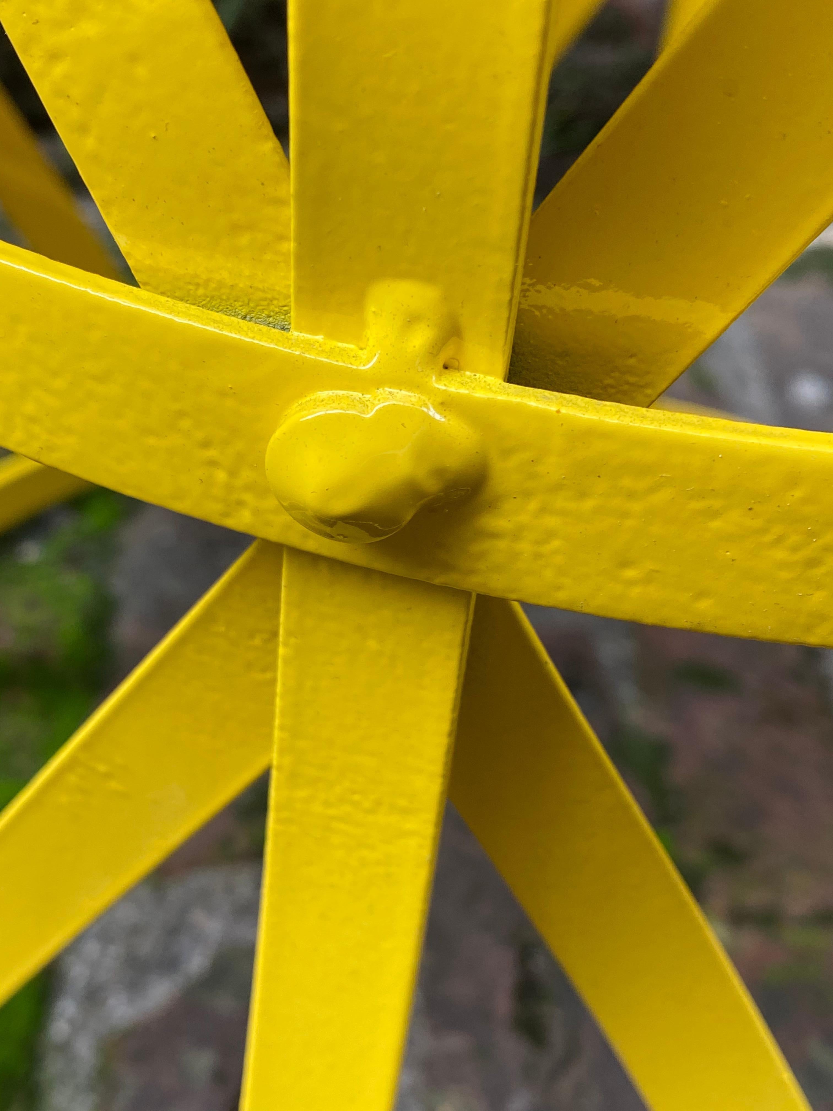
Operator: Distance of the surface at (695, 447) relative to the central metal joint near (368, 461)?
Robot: around 3.9 cm
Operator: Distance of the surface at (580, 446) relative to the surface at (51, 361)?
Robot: around 6.9 cm
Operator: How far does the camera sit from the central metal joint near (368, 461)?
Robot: around 14.0 cm
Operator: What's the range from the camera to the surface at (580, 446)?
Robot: around 14.7 cm
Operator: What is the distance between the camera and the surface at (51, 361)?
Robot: around 15.8 cm
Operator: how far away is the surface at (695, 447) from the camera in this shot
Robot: around 14.5 cm
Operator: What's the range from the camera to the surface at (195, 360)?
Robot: around 15.1 cm
